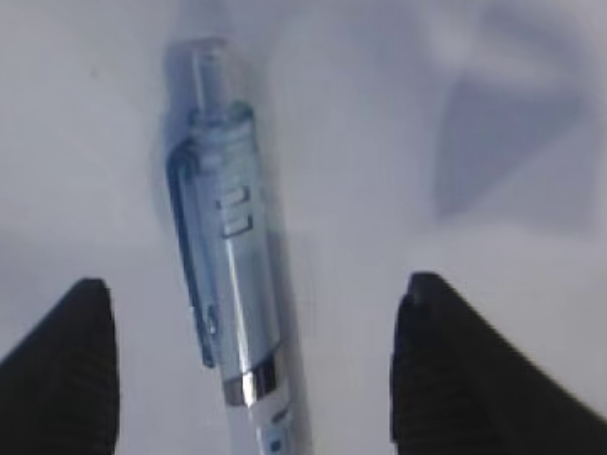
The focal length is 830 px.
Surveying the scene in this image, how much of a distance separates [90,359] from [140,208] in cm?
4.4

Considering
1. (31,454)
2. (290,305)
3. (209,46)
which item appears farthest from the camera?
(290,305)

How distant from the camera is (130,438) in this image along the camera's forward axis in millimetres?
165

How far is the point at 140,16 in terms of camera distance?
0.414 feet

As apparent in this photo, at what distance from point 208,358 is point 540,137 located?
0.221ft

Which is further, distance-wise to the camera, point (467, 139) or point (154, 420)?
point (154, 420)

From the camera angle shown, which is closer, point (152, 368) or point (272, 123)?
point (272, 123)

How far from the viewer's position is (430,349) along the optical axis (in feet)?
0.333

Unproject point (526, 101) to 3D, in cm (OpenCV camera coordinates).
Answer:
(3.4, -1.9, 12.8)

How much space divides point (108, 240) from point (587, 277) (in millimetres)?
81

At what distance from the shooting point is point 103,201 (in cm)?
14.2

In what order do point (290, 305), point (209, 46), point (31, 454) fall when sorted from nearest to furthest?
point (31, 454) → point (209, 46) → point (290, 305)

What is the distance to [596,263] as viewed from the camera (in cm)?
14.0

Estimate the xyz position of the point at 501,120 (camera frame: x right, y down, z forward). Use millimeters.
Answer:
(31, -17, 130)

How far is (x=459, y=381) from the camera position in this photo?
9.2 centimetres

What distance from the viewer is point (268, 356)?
0.472ft

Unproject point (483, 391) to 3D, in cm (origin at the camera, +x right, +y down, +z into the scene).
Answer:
(1.8, 1.7, 8.9)

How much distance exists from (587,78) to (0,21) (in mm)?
92

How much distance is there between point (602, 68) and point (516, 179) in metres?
0.022

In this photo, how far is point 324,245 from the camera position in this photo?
143mm

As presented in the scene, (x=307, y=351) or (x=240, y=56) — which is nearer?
(x=240, y=56)

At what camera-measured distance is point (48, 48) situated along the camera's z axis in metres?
0.130

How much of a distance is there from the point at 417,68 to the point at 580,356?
0.059 metres
